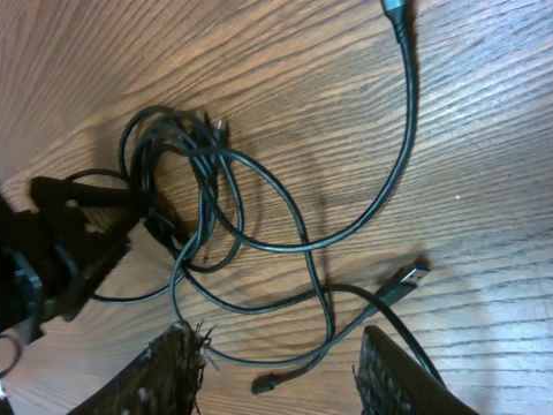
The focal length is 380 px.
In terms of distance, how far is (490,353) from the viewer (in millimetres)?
198

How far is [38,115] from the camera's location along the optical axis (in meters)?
0.40

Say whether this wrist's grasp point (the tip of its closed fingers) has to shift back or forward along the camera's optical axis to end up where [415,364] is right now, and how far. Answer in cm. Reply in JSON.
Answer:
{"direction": "back", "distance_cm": 2.4}

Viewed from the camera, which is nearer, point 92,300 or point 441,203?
point 441,203

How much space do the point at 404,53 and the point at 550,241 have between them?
11.0 cm

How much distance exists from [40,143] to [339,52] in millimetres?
361

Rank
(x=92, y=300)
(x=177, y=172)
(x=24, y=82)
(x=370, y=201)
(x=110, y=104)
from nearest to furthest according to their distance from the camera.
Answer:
1. (x=370, y=201)
2. (x=177, y=172)
3. (x=110, y=104)
4. (x=24, y=82)
5. (x=92, y=300)

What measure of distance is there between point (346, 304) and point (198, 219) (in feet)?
0.40

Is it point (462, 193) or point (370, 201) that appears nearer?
point (462, 193)

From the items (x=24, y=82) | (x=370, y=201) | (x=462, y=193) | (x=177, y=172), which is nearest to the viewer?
(x=462, y=193)

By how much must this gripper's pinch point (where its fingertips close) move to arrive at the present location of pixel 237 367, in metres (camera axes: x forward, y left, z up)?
(0.231, 0.035, -0.105)

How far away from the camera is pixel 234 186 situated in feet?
0.85

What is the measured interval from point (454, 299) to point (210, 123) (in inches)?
7.50

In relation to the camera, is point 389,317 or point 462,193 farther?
point 389,317

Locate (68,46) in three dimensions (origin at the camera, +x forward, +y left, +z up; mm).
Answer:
(332, 184, 143)

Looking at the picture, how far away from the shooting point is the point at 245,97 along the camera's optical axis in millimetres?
240

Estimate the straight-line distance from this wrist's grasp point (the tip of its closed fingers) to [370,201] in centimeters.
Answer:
13.4

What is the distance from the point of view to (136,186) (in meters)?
0.32

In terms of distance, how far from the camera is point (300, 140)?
22.7cm

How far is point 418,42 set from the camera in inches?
6.89

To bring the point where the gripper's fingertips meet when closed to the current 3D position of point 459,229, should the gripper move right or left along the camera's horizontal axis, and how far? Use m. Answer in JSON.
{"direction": "right", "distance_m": 0.092}

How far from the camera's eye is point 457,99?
0.17 metres

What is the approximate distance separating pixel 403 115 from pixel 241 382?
0.26 metres

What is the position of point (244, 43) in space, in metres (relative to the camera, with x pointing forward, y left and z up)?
(0.229, 0.019, 0.101)

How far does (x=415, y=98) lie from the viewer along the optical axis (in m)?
0.18

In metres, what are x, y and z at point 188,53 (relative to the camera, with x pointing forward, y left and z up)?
(0.257, 0.060, 0.106)
